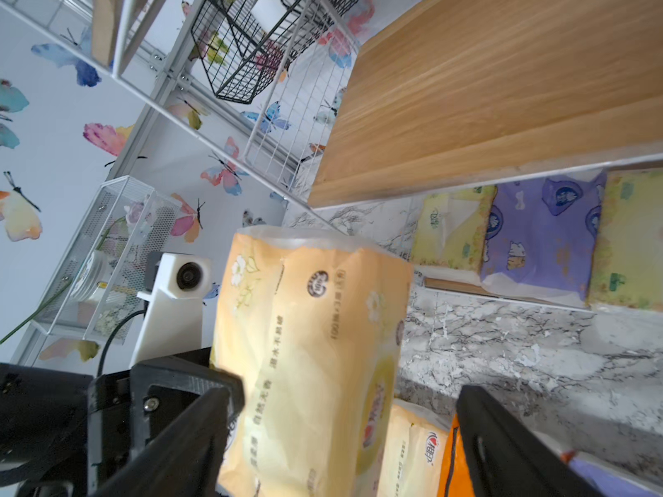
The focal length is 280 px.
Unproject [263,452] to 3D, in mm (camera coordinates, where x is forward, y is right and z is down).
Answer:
(114, -28, 77)

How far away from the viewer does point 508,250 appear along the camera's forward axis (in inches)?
12.06

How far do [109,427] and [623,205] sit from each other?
1.370 feet

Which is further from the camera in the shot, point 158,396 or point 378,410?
point 158,396

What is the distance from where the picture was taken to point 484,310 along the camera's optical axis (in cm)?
35.4

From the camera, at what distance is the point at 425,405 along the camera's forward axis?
0.365 metres

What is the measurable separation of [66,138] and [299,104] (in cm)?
49.6

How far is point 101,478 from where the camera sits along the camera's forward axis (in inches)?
6.04

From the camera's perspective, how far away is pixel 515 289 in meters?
0.296

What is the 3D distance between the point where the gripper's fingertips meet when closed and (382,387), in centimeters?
3.1

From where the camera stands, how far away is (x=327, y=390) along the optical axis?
0.342ft

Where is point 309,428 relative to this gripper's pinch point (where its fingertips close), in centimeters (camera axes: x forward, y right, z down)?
(1.0, -1.1, 1.4)

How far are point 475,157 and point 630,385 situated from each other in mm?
267

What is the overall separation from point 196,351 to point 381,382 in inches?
5.38

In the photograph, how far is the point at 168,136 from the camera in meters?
0.698

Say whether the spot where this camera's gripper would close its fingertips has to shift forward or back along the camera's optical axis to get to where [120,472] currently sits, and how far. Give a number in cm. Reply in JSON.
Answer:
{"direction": "back", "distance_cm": 3.5}

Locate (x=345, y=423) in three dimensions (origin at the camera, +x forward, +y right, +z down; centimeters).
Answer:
(10.3, 0.5, 6.1)

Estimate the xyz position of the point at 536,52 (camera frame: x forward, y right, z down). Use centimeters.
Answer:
(14.7, 11.1, -9.9)

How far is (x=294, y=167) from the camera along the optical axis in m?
0.905

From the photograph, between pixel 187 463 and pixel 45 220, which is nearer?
pixel 187 463

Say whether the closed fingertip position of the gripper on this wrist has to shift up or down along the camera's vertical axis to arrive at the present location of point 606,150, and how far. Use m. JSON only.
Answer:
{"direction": "up", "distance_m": 0.087}

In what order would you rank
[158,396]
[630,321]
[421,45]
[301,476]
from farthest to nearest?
[630,321], [421,45], [158,396], [301,476]

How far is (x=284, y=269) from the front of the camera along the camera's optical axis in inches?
4.91

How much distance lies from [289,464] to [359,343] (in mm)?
52

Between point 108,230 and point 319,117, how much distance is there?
0.526 metres

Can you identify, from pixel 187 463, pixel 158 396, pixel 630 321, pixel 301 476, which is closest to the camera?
pixel 187 463

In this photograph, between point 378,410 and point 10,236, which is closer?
point 378,410
